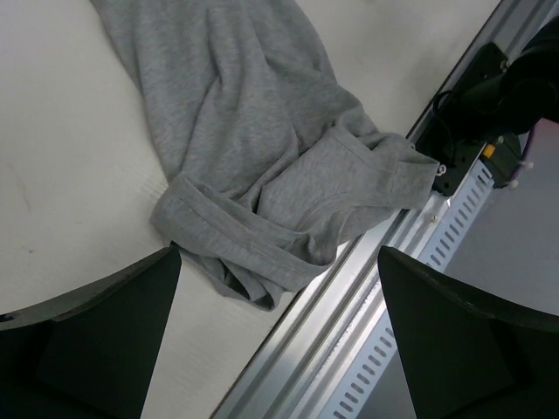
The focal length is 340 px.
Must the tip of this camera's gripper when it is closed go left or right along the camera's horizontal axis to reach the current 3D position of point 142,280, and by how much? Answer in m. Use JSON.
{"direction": "left", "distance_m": 0.044}

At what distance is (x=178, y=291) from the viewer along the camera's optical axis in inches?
11.66

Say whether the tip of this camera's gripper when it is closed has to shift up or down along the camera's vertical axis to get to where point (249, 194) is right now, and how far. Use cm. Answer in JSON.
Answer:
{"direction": "up", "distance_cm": 3.5}

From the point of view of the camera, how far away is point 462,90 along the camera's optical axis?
0.393 metres

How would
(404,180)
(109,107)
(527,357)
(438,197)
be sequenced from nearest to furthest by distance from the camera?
1. (527,357)
2. (109,107)
3. (404,180)
4. (438,197)

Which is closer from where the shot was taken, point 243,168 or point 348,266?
point 243,168

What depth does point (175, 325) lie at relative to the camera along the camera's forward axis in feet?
0.966

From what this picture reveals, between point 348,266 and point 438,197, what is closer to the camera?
point 348,266

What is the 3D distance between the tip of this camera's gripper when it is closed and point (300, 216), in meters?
0.150

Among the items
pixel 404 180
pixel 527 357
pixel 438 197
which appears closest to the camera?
pixel 527 357

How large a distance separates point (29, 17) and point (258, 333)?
0.322m

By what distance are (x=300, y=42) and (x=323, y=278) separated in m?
0.235

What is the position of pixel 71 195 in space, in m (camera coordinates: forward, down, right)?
(0.271, -0.015, -0.168)

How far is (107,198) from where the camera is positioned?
28.0 centimetres

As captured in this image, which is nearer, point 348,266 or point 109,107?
point 109,107

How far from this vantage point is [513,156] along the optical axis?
0.429 m

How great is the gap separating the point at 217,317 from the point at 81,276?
0.116 meters

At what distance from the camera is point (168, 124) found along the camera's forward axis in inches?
11.61

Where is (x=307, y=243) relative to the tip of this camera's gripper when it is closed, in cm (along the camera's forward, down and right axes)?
(15.1, 0.8, 2.4)

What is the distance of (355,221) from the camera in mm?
327

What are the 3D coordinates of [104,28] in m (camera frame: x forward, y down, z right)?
(0.283, -0.156, -0.148)

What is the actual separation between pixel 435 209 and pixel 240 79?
0.255 meters

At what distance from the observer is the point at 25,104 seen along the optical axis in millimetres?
263

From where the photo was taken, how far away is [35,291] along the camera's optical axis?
0.859ft

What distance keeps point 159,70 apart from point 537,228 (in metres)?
0.486

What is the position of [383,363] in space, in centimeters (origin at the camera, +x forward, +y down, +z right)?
(36.0, 15.7, 10.8)

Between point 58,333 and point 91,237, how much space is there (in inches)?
9.11
